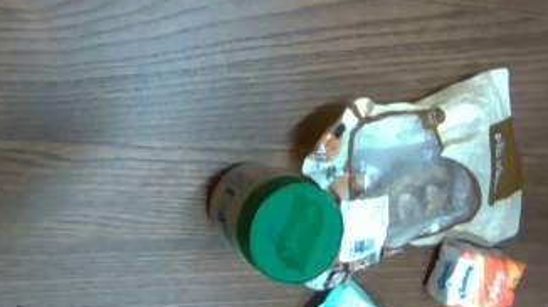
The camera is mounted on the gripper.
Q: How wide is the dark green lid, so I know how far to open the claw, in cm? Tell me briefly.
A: It measures about 6.6 cm.
